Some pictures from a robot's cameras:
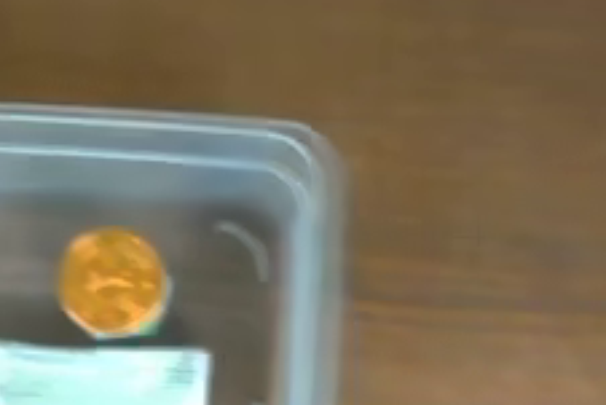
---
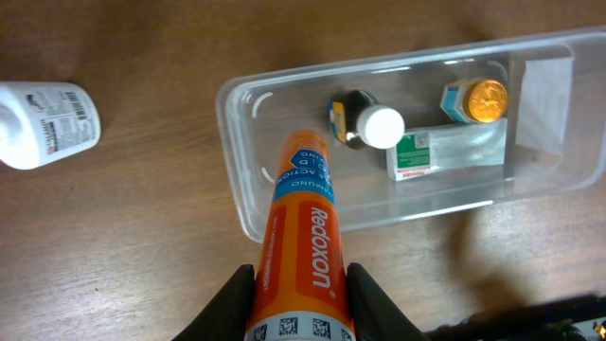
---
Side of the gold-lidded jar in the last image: right.
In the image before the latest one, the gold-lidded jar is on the left.
